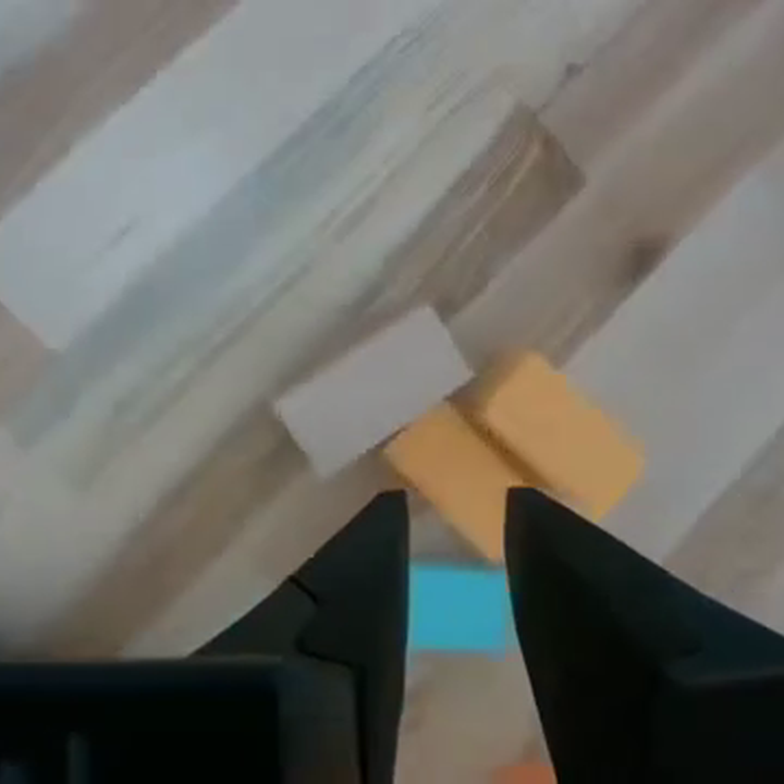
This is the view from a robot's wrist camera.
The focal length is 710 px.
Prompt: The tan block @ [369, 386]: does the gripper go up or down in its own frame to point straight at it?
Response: down

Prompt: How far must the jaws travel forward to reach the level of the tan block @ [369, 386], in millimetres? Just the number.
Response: 125

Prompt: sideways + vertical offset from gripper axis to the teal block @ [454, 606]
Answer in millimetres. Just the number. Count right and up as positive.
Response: [13, -104]

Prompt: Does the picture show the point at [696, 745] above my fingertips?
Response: no

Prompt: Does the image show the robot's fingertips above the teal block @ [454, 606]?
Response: yes

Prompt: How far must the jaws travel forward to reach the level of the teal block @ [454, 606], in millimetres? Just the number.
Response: 121

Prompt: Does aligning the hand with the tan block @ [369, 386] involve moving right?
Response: no

